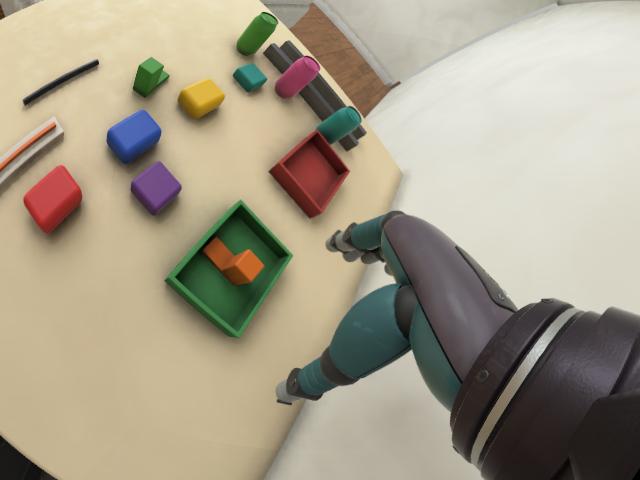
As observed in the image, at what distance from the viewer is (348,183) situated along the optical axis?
52.2 centimetres

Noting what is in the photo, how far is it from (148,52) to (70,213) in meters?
0.274

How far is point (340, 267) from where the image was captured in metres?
0.448

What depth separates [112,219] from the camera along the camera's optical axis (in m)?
0.229

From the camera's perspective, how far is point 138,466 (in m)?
0.166

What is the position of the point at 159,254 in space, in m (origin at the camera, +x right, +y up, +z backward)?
(-0.177, -0.016, -0.260)

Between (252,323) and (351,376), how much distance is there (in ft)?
0.772

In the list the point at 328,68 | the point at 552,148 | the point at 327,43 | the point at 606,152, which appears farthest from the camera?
the point at 327,43

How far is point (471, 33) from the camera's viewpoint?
2078 mm

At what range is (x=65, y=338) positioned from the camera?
16.5cm

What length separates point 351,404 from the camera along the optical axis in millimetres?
285

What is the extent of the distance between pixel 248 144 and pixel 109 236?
0.239 meters

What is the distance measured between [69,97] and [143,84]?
0.105m

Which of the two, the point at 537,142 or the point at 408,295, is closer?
the point at 408,295

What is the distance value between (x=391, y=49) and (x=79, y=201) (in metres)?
3.555

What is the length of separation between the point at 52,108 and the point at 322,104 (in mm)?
466

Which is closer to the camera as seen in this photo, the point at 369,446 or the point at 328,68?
the point at 369,446

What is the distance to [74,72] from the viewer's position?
0.634ft

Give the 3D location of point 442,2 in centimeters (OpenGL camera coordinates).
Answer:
(138.1, 267.7, -196.1)

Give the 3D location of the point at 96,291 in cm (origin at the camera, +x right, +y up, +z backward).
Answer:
(-22.5, -5.2, -20.2)

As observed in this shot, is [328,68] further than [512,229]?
Yes

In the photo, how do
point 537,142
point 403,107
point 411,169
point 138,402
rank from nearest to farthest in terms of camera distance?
point 138,402
point 537,142
point 411,169
point 403,107

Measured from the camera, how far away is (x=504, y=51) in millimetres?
1068
